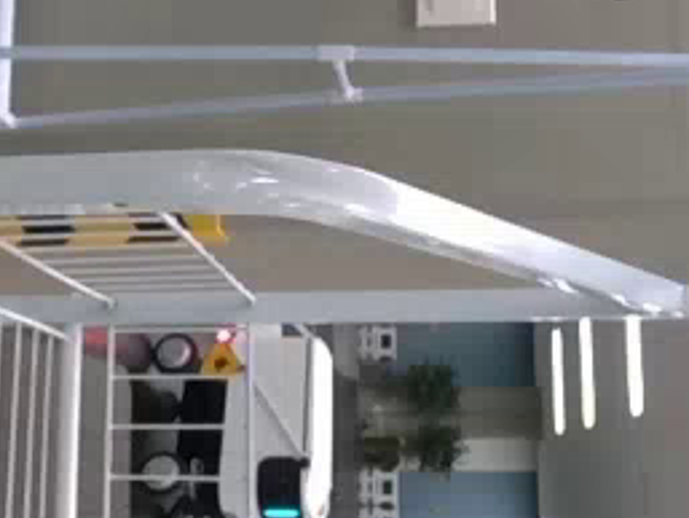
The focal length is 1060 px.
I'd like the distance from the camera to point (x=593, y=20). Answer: 1.62 metres
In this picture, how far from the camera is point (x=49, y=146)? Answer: 1.67 metres
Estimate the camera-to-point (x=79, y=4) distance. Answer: 1.70 metres
